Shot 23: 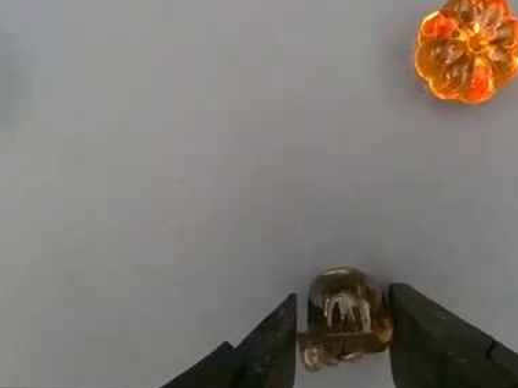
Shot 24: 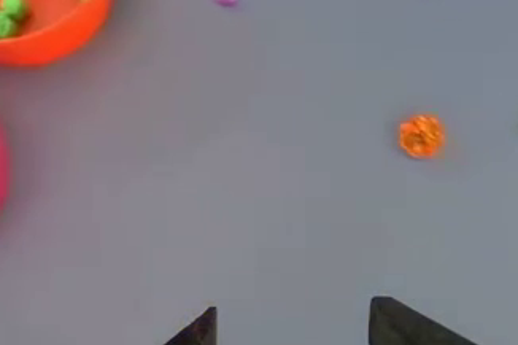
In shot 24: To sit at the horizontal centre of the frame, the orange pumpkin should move left.
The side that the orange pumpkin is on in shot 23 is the right.
